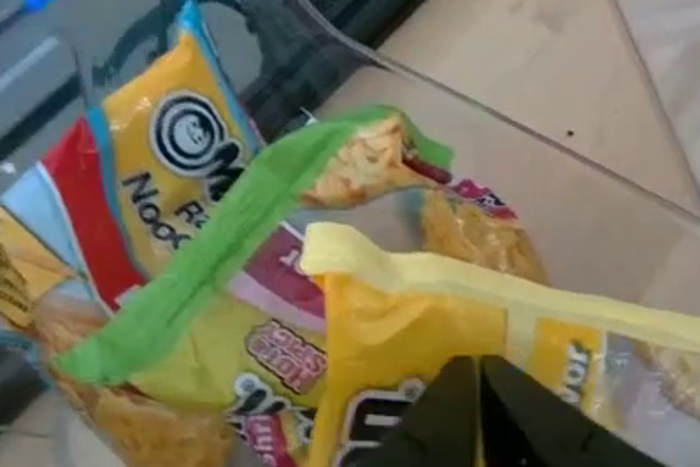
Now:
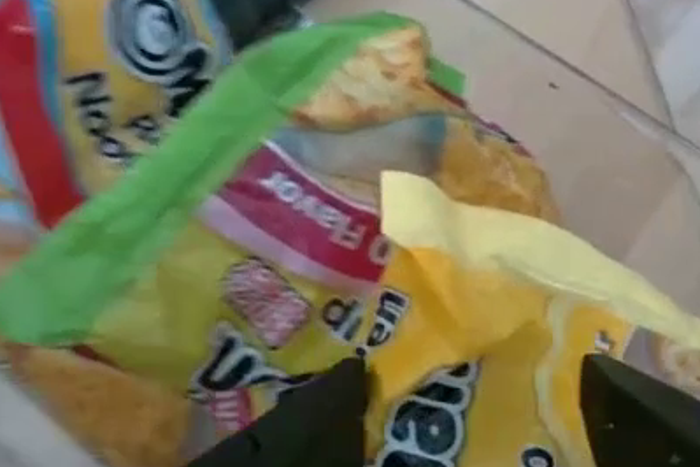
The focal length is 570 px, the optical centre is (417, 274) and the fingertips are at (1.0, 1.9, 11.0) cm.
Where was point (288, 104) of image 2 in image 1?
[298, 189]
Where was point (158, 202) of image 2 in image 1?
[197, 278]
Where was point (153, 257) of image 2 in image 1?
[192, 321]
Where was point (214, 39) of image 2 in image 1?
[244, 135]
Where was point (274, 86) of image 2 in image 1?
[287, 175]
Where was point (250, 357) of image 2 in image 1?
[280, 402]
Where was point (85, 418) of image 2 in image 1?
[141, 456]
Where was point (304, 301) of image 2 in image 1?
[322, 353]
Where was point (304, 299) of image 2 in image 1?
[322, 351]
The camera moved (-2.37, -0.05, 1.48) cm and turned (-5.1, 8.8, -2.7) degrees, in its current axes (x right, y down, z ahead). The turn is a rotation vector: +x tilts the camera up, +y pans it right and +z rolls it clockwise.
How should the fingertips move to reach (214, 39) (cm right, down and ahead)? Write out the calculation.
In image 1: (244, 135)
Lens distortion: small
With the camera's turn undone = (244, 135) rotated by (5.1, -8.8, 2.7) degrees = (145, 58)
Shift in x = 145 - 214 = -69 px
Pixels from centre = 145 - 417 = -272 px
Depth = (focal length × move right - pixels from centre × move ahead) / shift = (570 × (-2.37) - (-272) × 1.48) / (-69) = (-1350.9 - (-402.56)) / (-69) = -948.34 / (-69) = 13.7 cm
Right of the camera = (x - centre x) × depth / focal length = (214 - 417) × 13.7 / 570 = -4.9 cm
Down from the camera = (y - centre y) × depth / focal length = (39 - 274) × 13.7 / 570 = -5.6 cm
From the fingertips = (right, down, depth) - fingertips = (-4.9, -5.6, 13.7) - (1.0, 1.9, 11.0) = (-5.9, -7.5, 2.7) cm
Would closing now pinch that exact spot? no
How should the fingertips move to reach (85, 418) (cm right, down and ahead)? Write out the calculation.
In image 1: (141, 456)
Lens distortion: small
With the camera's turn undone = (141, 456) rotated by (5.1, -8.8, 2.7) degrees = (24, 399)
Shift in x = 24 - 85 = -61 px
Pixels from centre = 24 - 417 = -393 px
Depth = (focal length × move right - pixels from centre × move ahead) / shift = (570 × (-2.37) - (-393) × 1.48) / (-61) = (-1350.9 - (-581.64)) / (-61) = -769.26 / (-61) = 12.6 cm
Right of the camera = (x - centre x) × depth / focal length = (85 - 417) × 12.6 / 570 = -7.3 cm
Down from the camera = (y - centre y) × depth / focal length = (418 - 274) × 12.6 / 570 = 3.2 cm
From the fingertips = (right, down, depth) - fingertips = (-7.3, 3.2, 12.6) - (1.0, 1.9, 11.0) = (-8.3, 1.3, 1.6) cm
Would closing now pinch that exact spot? no
